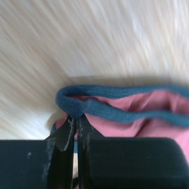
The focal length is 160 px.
[INFO] viewer distance to the navy-trimmed shoulder strap @ (111, 113): 158 mm.
[INFO] the navy-trimmed shoulder strap @ (111, 113) side-to-side offset: 35 mm right.
